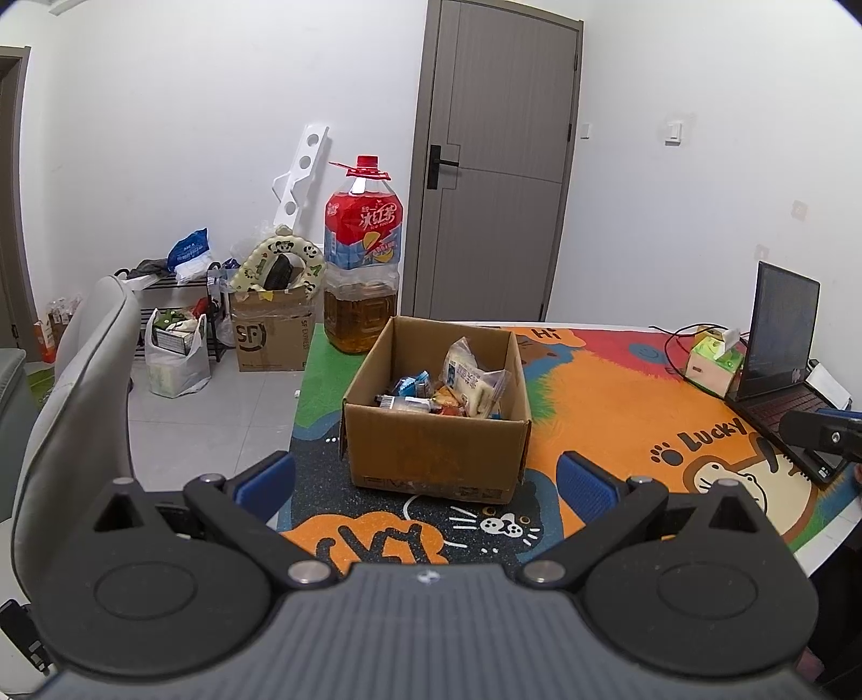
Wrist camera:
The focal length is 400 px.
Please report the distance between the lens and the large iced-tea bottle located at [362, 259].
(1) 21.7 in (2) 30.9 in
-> (1) 21.7 in
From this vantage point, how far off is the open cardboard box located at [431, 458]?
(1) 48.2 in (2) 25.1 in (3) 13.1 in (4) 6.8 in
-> (3) 13.1 in
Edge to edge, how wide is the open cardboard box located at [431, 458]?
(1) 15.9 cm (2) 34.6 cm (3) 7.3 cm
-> (1) 15.9 cm
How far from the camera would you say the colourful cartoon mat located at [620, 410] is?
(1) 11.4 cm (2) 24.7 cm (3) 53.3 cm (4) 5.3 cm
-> (3) 53.3 cm
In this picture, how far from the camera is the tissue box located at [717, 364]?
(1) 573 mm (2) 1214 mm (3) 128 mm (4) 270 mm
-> (1) 573 mm
